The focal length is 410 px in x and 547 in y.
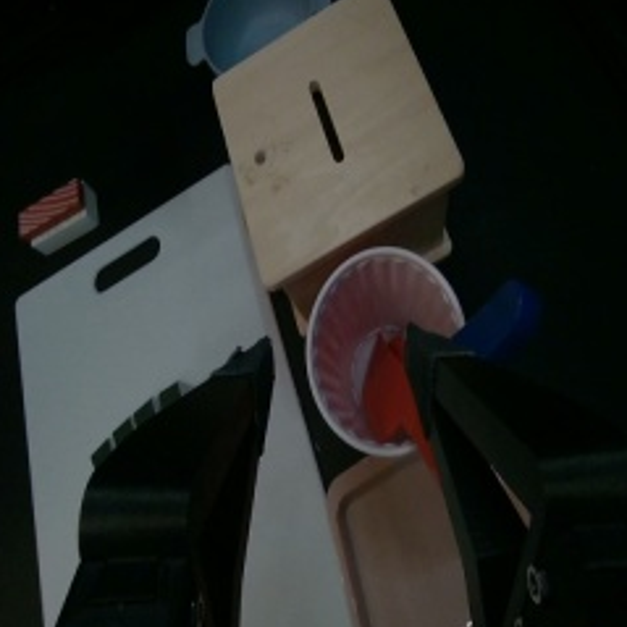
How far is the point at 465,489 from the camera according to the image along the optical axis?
0.360ft

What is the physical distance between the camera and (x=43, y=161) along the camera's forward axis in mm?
467

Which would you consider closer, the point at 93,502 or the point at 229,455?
the point at 93,502

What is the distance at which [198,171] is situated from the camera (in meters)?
0.417

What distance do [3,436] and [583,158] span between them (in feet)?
1.865

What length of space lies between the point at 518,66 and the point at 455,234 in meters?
0.141

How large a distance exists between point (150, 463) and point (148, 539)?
0.011 metres

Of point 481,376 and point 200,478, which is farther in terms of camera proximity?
point 481,376

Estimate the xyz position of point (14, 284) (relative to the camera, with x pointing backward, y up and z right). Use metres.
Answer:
(-0.439, 0.023, -0.320)

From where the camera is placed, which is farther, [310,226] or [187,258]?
[187,258]

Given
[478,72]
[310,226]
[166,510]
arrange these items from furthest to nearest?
[478,72] → [310,226] → [166,510]

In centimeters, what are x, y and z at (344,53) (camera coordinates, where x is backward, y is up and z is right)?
(-30.0, 14.4, 2.3)

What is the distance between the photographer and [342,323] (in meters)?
0.299

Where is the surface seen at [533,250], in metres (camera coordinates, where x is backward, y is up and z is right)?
(-0.333, 0.039, 0.182)

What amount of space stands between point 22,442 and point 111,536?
41.3 centimetres

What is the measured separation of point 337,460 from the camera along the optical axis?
332 mm

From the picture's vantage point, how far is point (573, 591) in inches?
2.54

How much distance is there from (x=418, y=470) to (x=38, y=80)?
1.800 ft

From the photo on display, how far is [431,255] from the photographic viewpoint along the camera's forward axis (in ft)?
1.143

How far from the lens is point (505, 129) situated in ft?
1.187

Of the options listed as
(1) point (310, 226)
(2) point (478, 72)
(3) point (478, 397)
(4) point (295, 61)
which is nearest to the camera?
(3) point (478, 397)

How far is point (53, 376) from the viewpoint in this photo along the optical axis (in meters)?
0.404

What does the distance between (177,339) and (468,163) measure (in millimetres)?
291
